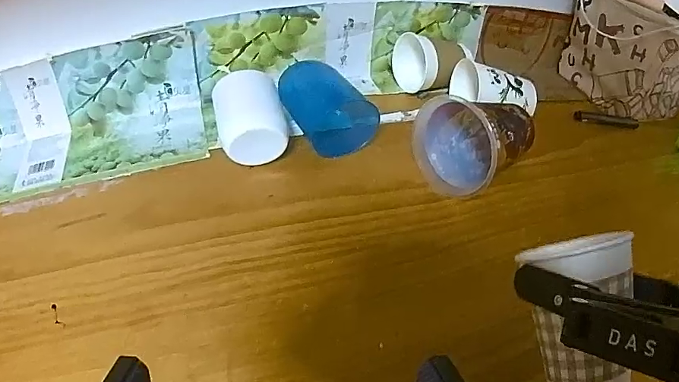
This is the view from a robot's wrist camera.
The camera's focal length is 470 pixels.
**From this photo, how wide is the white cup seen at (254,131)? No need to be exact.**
6cm.

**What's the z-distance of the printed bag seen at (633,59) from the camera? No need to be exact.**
43cm.

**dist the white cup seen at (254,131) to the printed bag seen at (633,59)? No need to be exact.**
49cm.

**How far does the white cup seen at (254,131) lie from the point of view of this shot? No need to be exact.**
40cm.

